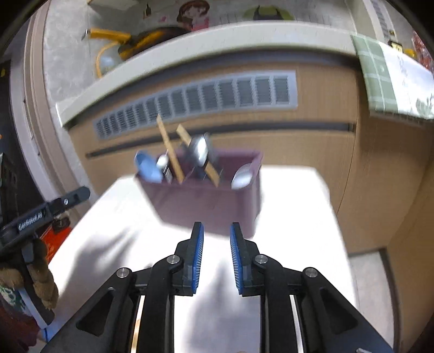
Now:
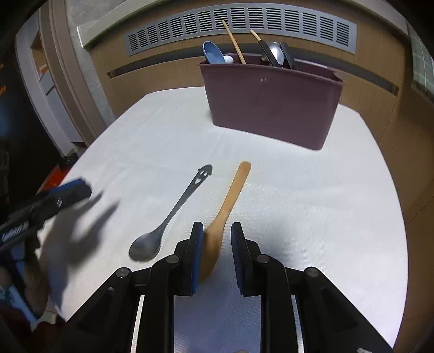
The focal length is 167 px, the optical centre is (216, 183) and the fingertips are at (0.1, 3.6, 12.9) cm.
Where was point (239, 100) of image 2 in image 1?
[171, 208]
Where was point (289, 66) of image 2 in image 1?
[210, 164]
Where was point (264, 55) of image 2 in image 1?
[189, 157]
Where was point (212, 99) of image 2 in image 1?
[154, 204]
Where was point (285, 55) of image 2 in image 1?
[207, 152]
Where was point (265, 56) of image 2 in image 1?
[190, 158]
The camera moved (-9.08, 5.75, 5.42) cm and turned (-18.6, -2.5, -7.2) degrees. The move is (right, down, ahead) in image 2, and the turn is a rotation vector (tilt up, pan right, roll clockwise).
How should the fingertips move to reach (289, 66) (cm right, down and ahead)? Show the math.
Match in image 1: (210, 164)
Lens distortion: too large to triangulate
Depth ≈ 18.0 cm
Right of the camera ≈ 10.5 cm
Down from the camera ≈ -16.9 cm
From the fingertips = (right, down, depth) - fingertips = (10.5, -16.9, 18.0) - (0.1, 3.6, 12.9) = (10.4, -20.5, 5.1) cm
Between the fingers? no
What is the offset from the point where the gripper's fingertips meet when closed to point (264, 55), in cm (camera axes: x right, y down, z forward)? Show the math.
Match in image 1: (189, 157)
Lens distortion: too large to triangulate
Depth ≈ 18.4 cm
Right of the camera ≈ 7.1 cm
Down from the camera ≈ -18.8 cm
From the fingertips = (right, down, depth) - fingertips = (7.1, -18.8, 18.4) - (0.1, 3.6, 12.9) = (7.0, -22.4, 5.5) cm
Between the fingers? no
